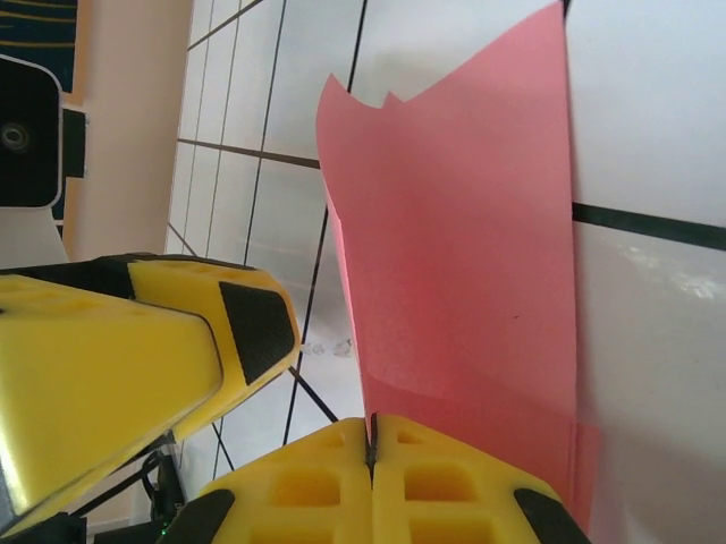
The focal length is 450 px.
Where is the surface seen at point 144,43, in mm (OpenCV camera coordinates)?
(-256, -274, 520)

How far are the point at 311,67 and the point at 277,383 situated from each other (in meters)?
0.164

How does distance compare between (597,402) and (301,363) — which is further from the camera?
(301,363)

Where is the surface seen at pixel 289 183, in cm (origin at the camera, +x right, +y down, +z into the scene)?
(-3.9, -5.0, 23.8)

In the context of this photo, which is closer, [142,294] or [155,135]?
[142,294]

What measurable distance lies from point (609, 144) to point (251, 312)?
91 mm

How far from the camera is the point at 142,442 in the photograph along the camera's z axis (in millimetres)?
84

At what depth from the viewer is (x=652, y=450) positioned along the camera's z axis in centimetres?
8.5

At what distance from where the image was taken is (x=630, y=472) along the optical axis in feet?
0.289

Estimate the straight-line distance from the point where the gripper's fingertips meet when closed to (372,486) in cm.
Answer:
2.9

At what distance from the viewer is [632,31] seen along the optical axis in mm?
92

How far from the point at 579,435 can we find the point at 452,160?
7.9cm

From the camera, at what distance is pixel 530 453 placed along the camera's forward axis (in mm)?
104

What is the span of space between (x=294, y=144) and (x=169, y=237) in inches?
14.08

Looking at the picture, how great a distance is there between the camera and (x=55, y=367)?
0.254 feet

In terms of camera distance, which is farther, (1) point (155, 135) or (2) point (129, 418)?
(1) point (155, 135)

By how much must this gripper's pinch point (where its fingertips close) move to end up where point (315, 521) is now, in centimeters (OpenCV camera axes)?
(-0.8, -0.3, -3.5)

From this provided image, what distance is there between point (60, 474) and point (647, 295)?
0.112 metres

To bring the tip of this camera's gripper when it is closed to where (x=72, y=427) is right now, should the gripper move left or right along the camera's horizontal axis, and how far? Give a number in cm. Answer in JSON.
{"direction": "left", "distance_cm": 5.3}

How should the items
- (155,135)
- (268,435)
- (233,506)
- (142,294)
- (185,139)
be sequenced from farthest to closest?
1. (155,135)
2. (185,139)
3. (268,435)
4. (142,294)
5. (233,506)

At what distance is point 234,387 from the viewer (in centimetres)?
11.7

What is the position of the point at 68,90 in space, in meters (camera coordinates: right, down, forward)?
(-0.334, -0.212, 0.504)

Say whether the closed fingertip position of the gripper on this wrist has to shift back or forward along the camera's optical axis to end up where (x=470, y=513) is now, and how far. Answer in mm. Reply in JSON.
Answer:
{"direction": "back", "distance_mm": 35}

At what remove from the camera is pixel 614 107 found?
9.4cm

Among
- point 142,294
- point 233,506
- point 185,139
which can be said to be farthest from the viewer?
point 185,139

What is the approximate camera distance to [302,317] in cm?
21.6
